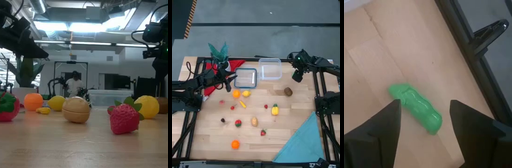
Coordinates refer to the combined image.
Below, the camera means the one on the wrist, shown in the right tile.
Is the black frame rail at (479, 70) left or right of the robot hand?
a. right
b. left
a. right
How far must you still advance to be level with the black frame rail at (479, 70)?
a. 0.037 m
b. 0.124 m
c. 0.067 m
b. 0.124 m
